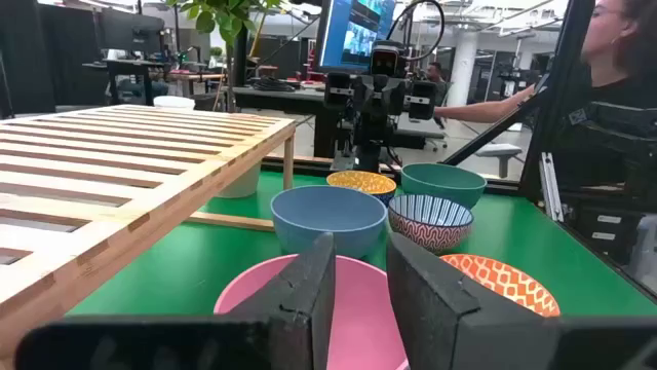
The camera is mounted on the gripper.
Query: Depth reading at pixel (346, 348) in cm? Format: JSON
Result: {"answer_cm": 29.6}
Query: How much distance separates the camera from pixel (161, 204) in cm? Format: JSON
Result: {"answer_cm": 17.0}
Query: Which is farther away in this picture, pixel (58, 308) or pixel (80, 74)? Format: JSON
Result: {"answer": "pixel (80, 74)"}
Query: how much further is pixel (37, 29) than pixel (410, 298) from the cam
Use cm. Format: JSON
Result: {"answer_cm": 406.6}
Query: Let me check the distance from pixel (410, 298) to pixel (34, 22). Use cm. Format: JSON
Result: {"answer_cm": 587.3}
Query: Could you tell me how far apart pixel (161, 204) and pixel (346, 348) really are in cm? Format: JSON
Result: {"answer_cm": 21.0}
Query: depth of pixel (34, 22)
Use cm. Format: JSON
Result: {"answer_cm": 411.2}
